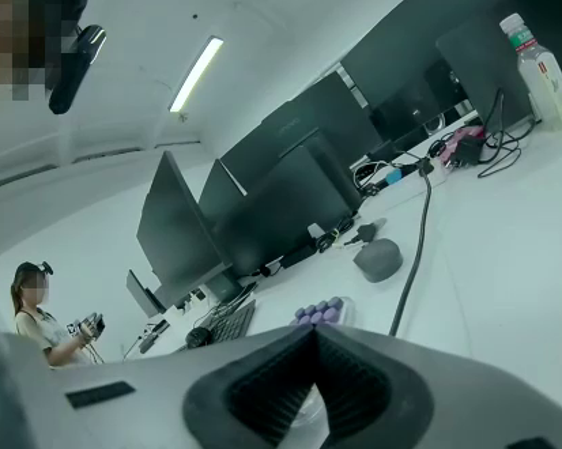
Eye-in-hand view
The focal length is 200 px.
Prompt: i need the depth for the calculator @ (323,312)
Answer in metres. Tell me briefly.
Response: From the viewpoint of this photo, the calculator @ (323,312) is 0.229 metres away.

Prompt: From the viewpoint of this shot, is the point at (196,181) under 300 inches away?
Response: yes

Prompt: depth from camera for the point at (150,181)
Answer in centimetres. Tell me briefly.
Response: The distance from the camera to the point at (150,181) is 311.1 centimetres.

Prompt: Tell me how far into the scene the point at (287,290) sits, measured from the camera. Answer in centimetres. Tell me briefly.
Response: From the lens, the point at (287,290) is about 44.5 centimetres away.

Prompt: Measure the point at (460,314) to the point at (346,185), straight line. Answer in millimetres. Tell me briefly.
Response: Taking depth into account, the point at (460,314) and the point at (346,185) are 452 millimetres apart.

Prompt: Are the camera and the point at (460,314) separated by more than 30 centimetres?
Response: no

